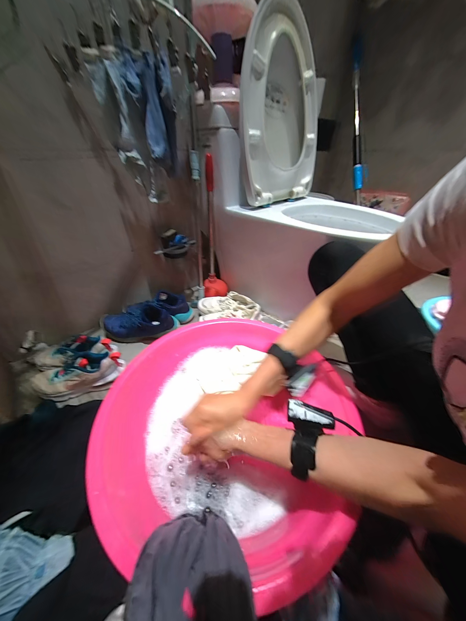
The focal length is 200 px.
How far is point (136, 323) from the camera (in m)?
0.716
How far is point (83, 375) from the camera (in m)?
0.557
